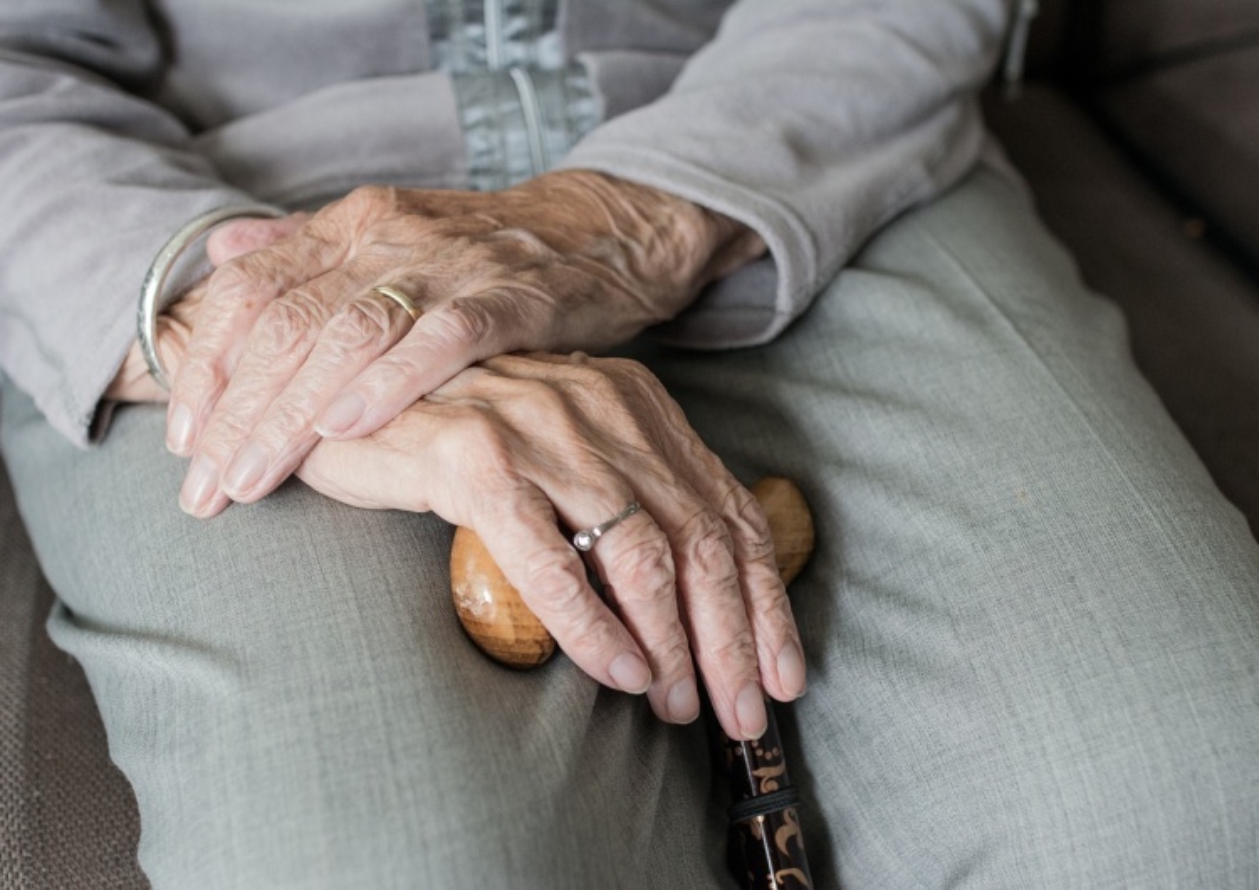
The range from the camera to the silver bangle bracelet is 0.532m.
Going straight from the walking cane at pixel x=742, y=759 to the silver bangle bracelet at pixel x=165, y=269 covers 0.247m.
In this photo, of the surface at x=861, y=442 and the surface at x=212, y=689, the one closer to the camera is the surface at x=212, y=689.
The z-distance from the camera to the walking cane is 0.502m.
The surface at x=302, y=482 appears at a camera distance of 0.505m.
